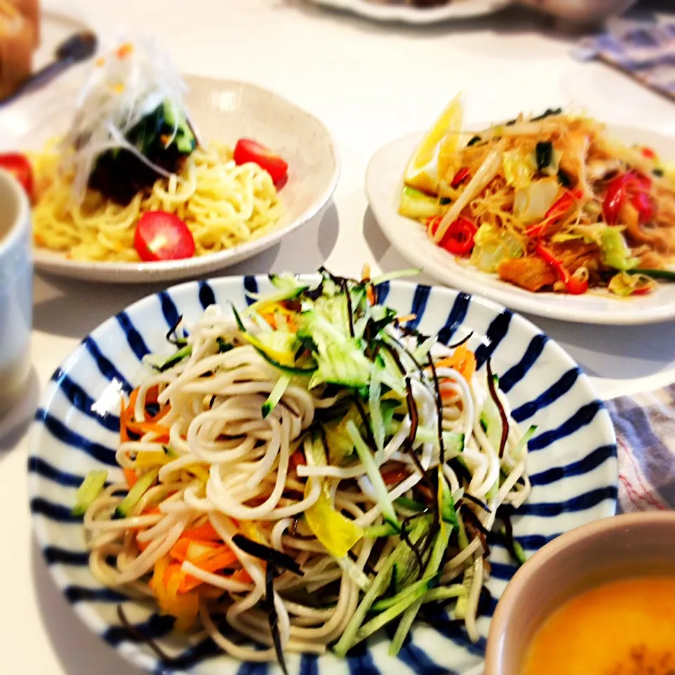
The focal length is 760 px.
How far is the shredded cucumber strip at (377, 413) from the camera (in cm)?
20.4
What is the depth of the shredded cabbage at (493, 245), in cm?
32.8
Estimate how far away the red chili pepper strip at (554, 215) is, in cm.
34.1
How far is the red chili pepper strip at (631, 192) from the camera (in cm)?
35.4
